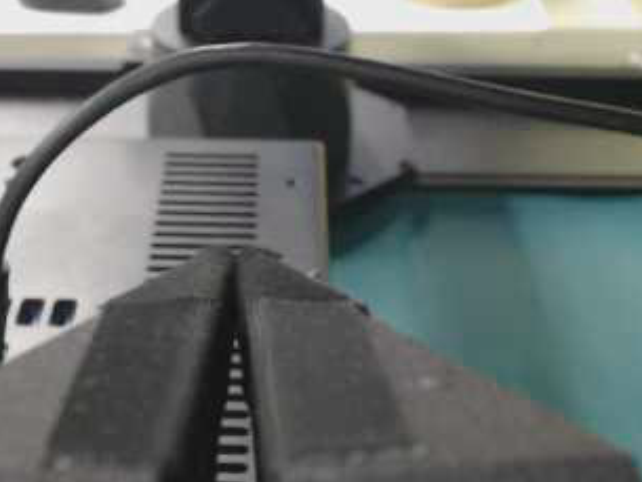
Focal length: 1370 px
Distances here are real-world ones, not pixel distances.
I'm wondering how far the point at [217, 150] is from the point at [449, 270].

about 14.2 inches

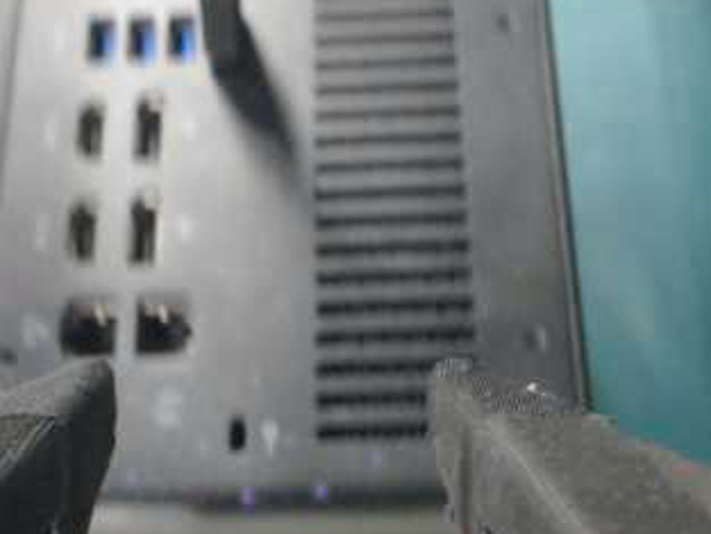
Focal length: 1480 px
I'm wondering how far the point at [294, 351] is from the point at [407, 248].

about 1.2 inches

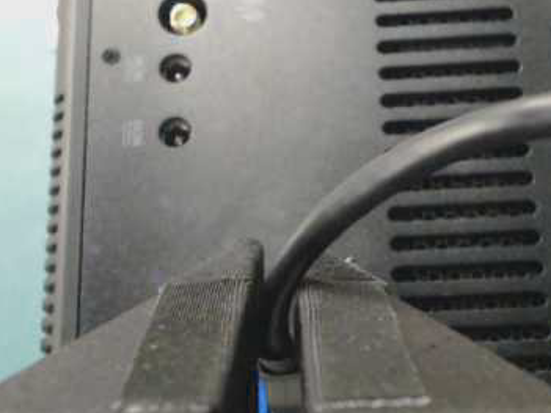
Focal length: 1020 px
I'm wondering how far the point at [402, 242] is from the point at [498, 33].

about 2.0 inches

